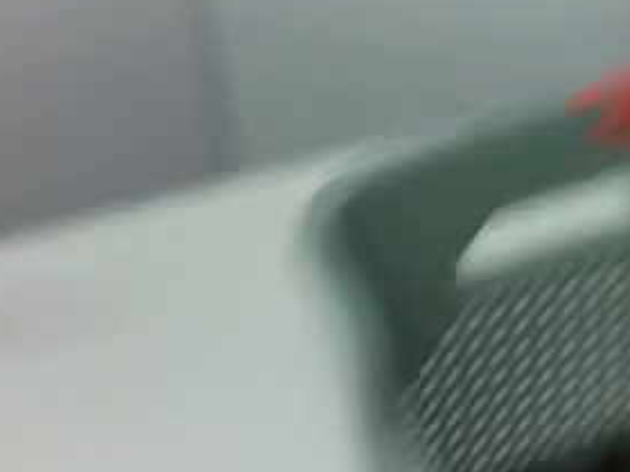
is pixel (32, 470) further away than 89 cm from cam nope
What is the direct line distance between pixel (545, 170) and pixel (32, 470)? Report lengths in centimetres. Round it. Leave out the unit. 27
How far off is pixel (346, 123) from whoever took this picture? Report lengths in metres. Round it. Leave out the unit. 0.84
